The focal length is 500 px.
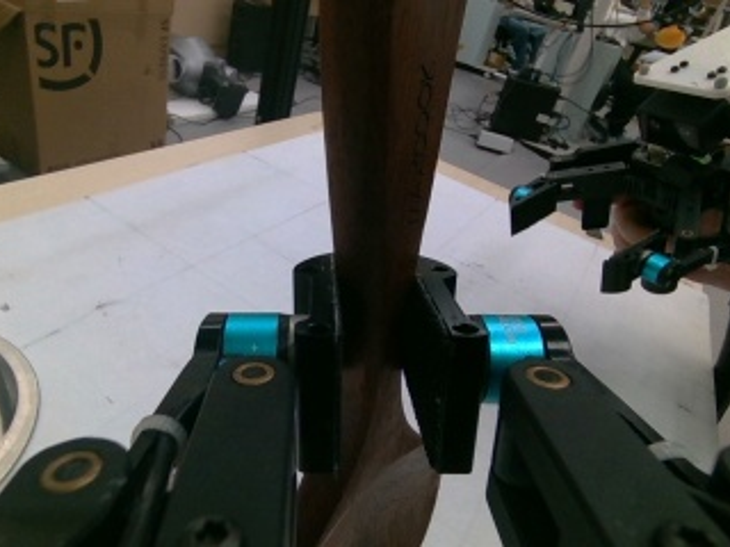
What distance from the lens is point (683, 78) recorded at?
0.969 ft

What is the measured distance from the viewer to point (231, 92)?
237.2 cm

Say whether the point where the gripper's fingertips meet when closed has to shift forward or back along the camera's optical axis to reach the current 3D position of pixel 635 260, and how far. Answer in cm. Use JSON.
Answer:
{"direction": "forward", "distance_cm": 21.4}

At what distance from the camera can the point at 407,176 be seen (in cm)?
8.1

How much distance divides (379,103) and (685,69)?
30.6cm

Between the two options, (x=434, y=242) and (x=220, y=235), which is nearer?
(x=220, y=235)

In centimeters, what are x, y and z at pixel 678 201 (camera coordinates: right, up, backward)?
(19.1, 4.4, -31.9)

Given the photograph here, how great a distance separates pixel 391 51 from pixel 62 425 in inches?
10.02

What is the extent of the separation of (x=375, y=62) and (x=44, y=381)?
27.0 cm

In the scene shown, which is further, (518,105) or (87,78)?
(518,105)

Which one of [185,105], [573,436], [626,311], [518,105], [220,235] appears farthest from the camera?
[518,105]

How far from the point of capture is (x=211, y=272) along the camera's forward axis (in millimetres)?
371

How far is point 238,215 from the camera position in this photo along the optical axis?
17.69 inches

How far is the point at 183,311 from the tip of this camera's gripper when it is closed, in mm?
249

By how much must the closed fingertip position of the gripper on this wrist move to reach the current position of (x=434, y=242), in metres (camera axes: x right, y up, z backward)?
(0.068, 0.038, -0.389)

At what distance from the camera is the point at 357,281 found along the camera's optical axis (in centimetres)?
8.8

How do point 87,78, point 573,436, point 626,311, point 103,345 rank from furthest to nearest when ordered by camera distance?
point 87,78 → point 626,311 → point 103,345 → point 573,436

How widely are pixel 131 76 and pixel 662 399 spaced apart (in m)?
1.804

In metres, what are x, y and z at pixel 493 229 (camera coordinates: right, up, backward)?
(0.142, 0.050, -0.569)

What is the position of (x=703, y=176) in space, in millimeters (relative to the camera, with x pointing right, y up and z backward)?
(200, 57, -310)

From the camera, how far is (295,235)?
446mm

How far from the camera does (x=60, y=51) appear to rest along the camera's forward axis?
1399 mm

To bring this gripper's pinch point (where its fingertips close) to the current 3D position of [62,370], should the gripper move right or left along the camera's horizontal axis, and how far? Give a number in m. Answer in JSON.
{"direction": "left", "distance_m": 0.169}

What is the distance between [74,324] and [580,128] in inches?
141.92

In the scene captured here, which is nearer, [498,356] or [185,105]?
[498,356]

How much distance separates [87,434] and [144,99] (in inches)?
70.85

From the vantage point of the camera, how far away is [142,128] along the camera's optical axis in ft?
5.912
